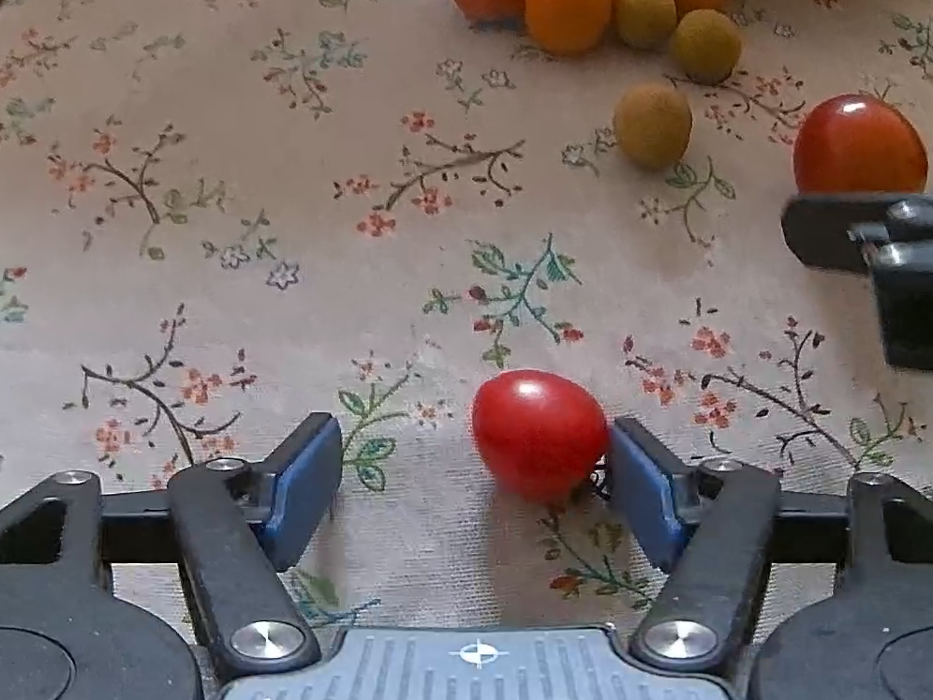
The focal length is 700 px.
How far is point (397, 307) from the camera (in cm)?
19.3
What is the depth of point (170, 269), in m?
0.201
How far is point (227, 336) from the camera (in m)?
0.188
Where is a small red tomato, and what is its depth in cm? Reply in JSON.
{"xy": [539, 431], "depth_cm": 14.1}
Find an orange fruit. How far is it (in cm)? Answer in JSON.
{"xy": [570, 4], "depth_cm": 23.5}
